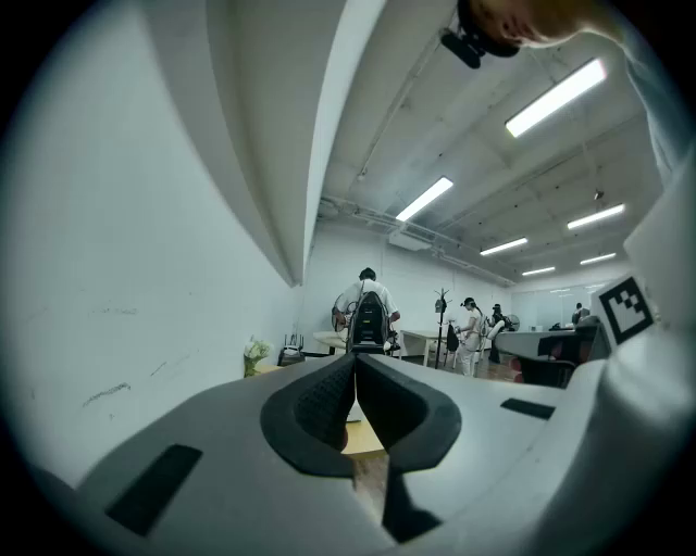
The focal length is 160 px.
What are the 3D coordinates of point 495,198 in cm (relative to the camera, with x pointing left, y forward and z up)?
(-292.3, 246.9, 157.4)

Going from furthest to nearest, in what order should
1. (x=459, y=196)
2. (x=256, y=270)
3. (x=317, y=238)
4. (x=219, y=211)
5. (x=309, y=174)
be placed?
(x=317, y=238)
(x=459, y=196)
(x=256, y=270)
(x=309, y=174)
(x=219, y=211)

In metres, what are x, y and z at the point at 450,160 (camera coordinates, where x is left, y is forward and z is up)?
(-1.509, 1.923, 1.742)

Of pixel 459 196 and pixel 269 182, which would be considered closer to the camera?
pixel 269 182

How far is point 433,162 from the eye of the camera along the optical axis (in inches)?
75.37

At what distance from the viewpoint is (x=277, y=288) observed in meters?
1.255

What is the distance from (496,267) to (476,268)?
3.711ft

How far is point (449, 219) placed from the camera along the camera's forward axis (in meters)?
3.423

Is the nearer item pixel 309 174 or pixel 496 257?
pixel 309 174

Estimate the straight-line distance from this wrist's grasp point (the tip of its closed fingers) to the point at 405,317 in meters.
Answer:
4.100

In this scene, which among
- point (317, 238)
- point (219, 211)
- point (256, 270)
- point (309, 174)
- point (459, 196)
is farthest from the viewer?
point (317, 238)

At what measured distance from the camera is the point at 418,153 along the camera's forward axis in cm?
181.4

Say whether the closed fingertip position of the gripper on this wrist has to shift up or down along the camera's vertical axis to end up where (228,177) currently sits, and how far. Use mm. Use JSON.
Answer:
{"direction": "up", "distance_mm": 263}

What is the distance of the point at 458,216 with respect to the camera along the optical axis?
3236mm

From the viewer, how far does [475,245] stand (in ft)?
14.151

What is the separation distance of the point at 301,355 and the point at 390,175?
306.5 cm

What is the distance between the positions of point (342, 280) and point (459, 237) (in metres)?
3.642

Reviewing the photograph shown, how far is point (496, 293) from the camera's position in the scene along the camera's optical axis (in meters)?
4.985

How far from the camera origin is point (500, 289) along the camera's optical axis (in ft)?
16.798

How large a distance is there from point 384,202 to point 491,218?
9.053ft

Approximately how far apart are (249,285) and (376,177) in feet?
8.370

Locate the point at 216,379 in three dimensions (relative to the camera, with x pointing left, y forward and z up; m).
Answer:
(0.381, 0.348, -0.297)

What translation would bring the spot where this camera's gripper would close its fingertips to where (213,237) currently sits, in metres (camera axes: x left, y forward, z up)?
(0.291, 0.171, 0.135)

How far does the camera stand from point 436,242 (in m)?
3.896

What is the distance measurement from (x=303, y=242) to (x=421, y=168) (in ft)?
7.307

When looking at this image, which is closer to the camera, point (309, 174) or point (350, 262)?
point (309, 174)

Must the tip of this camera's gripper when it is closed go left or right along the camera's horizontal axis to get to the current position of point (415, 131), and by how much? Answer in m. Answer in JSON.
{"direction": "right", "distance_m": 0.794}
